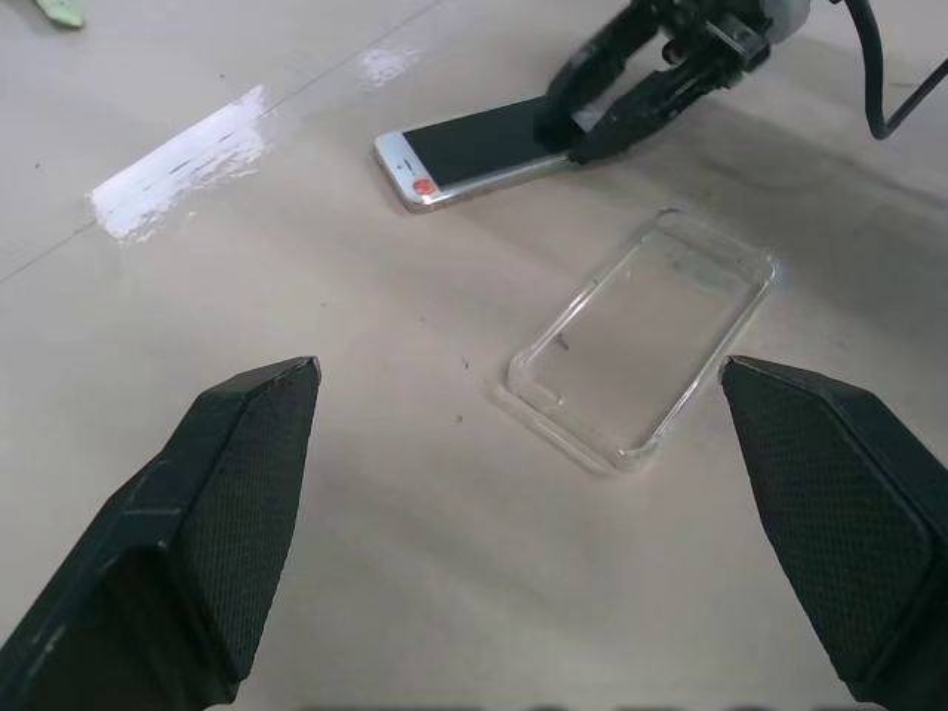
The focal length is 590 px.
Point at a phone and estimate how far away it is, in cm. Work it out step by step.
Pixel: (459, 159)
Endpoints: (388, 177), (581, 130)
Size in pixels = sqrt((581 - 388)**2 + (177 - 130)**2) = 199 px
Real size ~ 9.5 cm
Depth = focal length * real size / size in pixels = 590 * 9.5 / 199 = 28.2 cm
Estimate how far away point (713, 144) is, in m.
0.280
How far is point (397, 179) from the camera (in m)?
0.259
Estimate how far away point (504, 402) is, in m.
0.200
